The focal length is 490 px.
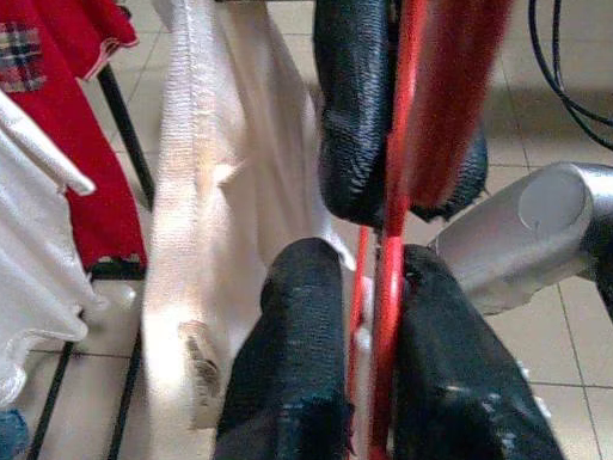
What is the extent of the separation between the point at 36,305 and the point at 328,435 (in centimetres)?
69.0

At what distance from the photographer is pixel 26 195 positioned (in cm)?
55.1

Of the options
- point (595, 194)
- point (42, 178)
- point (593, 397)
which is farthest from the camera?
point (593, 397)

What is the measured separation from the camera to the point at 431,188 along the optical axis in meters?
0.072

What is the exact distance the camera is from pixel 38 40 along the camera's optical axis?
1.959 ft

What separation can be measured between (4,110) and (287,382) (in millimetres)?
541

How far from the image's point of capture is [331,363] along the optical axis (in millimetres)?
63

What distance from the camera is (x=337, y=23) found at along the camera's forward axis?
101 millimetres

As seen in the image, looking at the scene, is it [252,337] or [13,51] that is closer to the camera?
[252,337]

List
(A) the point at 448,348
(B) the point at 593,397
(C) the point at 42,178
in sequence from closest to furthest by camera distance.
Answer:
(A) the point at 448,348, (C) the point at 42,178, (B) the point at 593,397

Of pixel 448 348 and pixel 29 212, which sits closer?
pixel 448 348

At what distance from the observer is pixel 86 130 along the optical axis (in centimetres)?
71.6

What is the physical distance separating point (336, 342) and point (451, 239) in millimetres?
407

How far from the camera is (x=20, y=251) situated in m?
0.588

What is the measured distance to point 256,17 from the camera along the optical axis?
0.155 metres

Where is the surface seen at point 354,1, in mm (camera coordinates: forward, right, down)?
(101, 10, -49)

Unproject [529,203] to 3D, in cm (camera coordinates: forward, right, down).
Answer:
(36.0, 16.9, -2.0)

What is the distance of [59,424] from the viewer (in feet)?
2.908

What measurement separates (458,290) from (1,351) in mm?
737

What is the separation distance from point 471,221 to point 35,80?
1.856 ft

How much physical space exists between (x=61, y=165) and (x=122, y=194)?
0.916ft

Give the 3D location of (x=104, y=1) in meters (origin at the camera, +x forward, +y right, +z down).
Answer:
(0.631, -0.268, -0.302)

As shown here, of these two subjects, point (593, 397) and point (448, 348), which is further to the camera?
point (593, 397)
